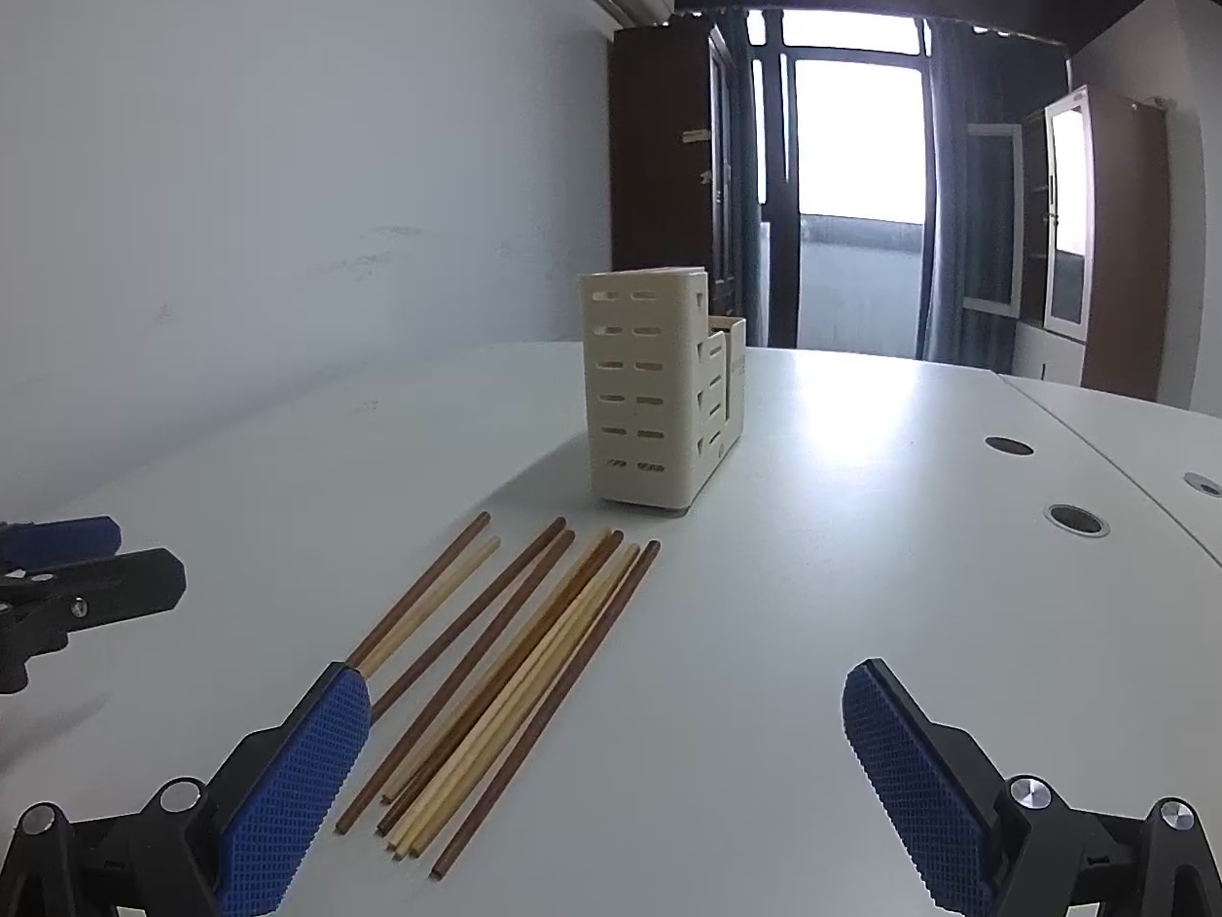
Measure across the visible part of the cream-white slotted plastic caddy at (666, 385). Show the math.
Actual size ≈ 15.5 cm
Opposite edges: (659, 268), (674, 509)
Size in pixels = √((674 - 659)² + (509 - 268)²) = 241 px
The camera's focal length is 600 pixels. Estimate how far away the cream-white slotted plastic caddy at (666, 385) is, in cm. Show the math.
Distance from the camera = focal length × actual size / size in pixels = 600 × 15.5 / 241 = 38.6 cm
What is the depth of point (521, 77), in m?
1.506
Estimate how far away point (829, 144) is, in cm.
278.8
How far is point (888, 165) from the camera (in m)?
2.707
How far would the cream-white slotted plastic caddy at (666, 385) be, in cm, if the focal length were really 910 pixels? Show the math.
Distance from the camera = focal length × actual size / size in pixels = 910 × 15.5 / 241 = 58.5 cm
